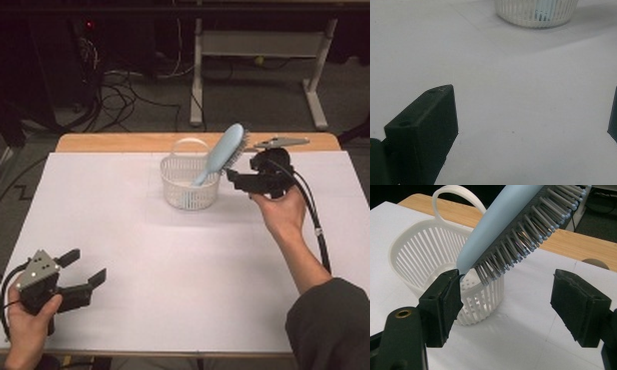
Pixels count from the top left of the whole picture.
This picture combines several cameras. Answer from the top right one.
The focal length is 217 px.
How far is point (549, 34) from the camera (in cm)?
30.4
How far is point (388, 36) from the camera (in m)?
0.254
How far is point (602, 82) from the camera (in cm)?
23.7
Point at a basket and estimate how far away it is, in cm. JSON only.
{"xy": [536, 9], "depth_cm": 28.5}
